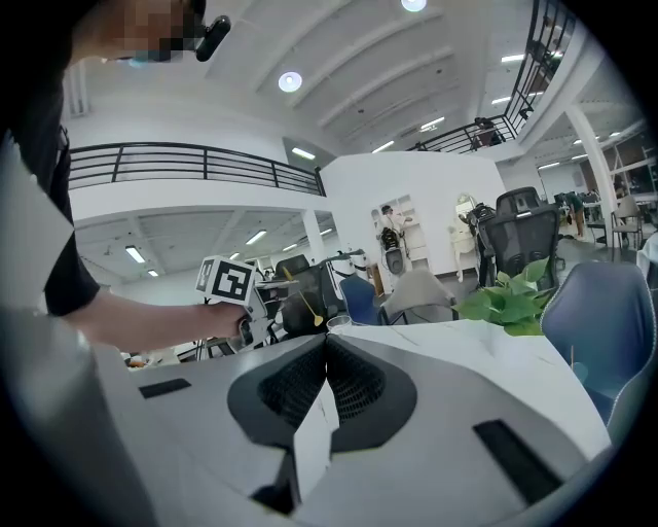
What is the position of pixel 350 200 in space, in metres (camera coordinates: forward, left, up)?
(3.550, -0.475, 1.428)

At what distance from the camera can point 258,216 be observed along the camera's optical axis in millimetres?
3447

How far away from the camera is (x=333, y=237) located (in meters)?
5.973

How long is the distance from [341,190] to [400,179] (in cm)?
142.9

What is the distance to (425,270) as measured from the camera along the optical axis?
3.387 ft

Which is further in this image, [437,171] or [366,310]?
[437,171]

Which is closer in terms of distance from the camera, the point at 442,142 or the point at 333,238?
the point at 442,142

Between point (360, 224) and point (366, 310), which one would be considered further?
point (360, 224)

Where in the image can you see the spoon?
[318,320]

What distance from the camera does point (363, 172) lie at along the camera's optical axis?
127.63 inches

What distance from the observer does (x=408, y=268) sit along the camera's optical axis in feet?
8.097

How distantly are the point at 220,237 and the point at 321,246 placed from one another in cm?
263.6

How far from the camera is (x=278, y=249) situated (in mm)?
6404

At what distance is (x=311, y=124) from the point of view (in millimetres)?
4215

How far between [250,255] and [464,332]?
677.5 cm

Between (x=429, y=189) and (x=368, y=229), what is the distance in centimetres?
147.9

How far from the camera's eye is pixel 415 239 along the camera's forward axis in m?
2.786

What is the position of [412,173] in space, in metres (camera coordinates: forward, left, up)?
(2.663, -1.654, 1.735)

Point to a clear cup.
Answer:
(343,325)
